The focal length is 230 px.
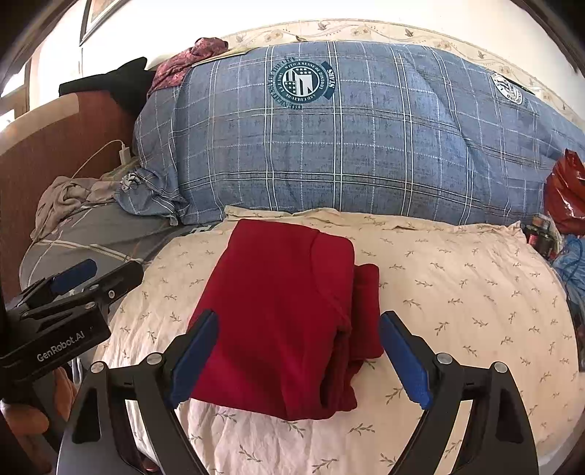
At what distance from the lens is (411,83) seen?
35.5 centimetres

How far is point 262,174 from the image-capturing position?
0.484 metres

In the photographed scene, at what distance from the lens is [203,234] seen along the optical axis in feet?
1.566

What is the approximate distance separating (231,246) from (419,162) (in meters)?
0.413

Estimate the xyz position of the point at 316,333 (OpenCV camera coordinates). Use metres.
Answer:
(0.017, 0.068, 0.175)

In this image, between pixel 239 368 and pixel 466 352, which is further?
pixel 466 352

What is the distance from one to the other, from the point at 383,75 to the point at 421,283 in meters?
0.448

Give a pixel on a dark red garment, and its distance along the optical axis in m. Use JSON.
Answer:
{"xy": [285, 321], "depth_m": 0.196}

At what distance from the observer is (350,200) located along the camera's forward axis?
472mm

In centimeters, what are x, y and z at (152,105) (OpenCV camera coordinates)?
(-43.9, -44.4, 47.9)

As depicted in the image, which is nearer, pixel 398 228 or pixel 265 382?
pixel 265 382

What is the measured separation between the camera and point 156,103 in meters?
0.475

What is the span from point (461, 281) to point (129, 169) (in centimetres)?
86.2

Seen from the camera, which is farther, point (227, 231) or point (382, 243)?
point (227, 231)

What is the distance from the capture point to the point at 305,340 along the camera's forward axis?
174mm

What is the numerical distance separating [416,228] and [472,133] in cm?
28.3

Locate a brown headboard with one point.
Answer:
(54, 146)

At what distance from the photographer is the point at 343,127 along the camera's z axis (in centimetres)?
42.6

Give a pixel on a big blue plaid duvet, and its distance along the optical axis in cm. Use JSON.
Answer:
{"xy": [347, 138], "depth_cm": 43.1}

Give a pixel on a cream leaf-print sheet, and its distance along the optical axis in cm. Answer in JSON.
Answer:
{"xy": [457, 292], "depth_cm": 26.5}

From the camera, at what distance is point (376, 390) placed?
0.187 m
